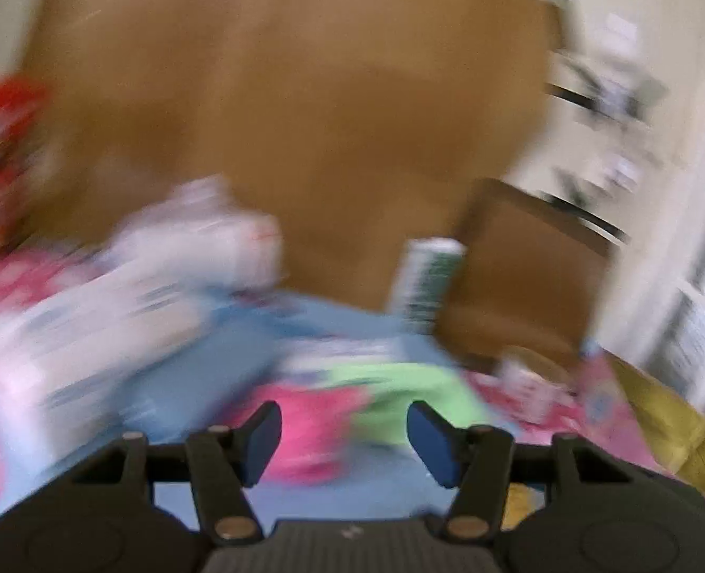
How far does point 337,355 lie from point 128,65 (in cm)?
45.2

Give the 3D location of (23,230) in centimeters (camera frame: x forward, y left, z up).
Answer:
(35.7, 40.6, 7.9)

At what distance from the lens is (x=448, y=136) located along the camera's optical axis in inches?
19.74

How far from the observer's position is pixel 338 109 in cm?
46.8

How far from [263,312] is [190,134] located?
255mm

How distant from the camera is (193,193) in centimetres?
41.7

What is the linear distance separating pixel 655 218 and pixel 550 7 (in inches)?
18.91

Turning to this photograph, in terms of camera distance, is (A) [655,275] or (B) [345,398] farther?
(A) [655,275]

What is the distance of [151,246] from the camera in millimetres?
353

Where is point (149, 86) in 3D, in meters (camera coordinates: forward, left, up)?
(0.413, 0.259, 0.263)

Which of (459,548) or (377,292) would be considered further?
(377,292)

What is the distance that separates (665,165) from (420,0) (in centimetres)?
59.5

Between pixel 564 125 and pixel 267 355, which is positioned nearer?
pixel 267 355

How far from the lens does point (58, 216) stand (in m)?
0.430

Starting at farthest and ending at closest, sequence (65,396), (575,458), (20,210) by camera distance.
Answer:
(20,210)
(65,396)
(575,458)

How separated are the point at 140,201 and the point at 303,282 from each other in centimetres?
25.5

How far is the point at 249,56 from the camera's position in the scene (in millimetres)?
422

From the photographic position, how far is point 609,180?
1.761ft

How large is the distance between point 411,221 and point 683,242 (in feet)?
2.041

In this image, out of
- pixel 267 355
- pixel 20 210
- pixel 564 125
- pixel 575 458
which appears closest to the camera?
pixel 575 458

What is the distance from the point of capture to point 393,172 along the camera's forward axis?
0.514 metres

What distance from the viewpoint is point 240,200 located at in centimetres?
49.5

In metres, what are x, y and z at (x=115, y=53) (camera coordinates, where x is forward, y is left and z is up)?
(0.379, 0.307, 0.313)
